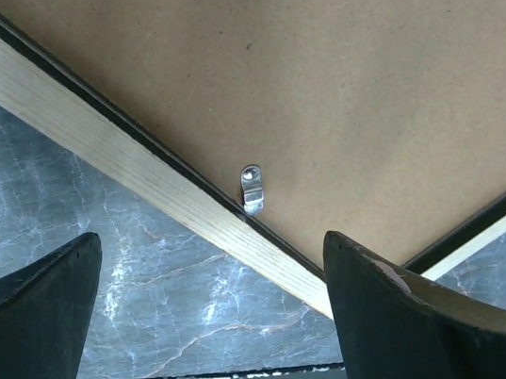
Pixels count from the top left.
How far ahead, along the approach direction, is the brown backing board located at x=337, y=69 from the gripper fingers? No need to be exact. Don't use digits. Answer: Four centimetres
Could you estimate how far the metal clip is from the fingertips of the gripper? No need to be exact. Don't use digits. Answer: Three centimetres
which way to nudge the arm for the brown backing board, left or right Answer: Right
